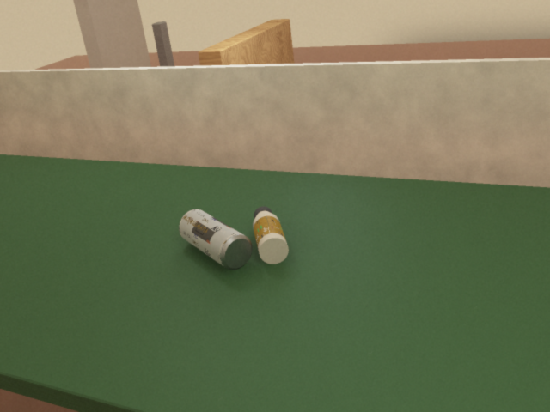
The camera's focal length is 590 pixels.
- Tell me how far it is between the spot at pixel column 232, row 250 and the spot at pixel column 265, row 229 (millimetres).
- 62 mm
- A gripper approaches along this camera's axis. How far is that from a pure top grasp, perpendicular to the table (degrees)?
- 65 degrees
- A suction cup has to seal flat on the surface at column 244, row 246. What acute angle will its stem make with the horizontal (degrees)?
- 0 degrees
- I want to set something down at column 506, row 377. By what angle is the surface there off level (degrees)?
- 0 degrees
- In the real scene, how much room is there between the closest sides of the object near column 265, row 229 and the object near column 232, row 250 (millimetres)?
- 8 mm
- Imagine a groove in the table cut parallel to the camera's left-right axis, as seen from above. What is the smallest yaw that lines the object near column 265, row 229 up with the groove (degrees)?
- 82 degrees
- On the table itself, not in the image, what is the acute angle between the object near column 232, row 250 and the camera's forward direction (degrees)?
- 33 degrees
